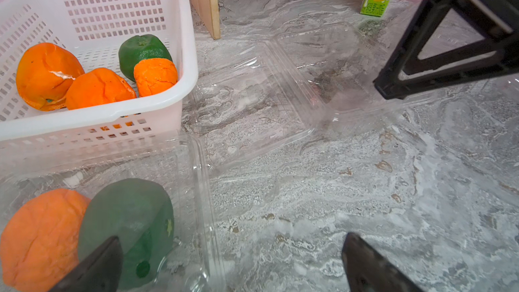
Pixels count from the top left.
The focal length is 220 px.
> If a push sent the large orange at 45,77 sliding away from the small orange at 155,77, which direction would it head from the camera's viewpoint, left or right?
left
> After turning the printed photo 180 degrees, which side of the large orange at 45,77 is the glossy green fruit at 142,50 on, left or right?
left
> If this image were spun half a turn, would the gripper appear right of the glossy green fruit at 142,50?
no
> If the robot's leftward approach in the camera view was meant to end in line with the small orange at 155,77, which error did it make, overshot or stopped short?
stopped short
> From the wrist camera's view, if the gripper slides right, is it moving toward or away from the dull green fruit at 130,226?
away from
